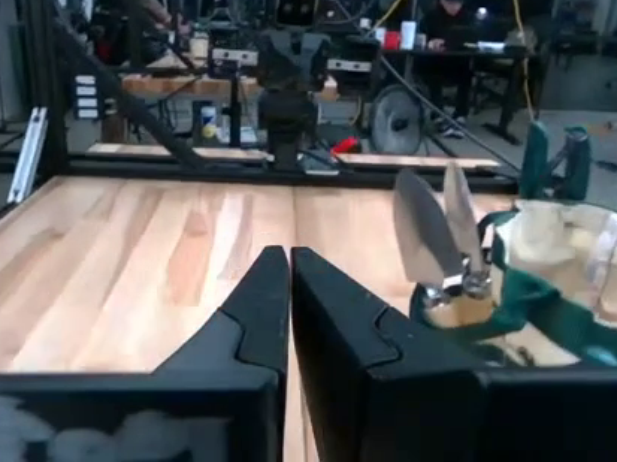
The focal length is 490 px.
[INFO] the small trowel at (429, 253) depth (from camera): 285 millimeters
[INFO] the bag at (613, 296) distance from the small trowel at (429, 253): 134 millimeters
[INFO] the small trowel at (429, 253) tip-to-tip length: 80 millimeters
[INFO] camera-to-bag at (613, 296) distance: 310 millimeters
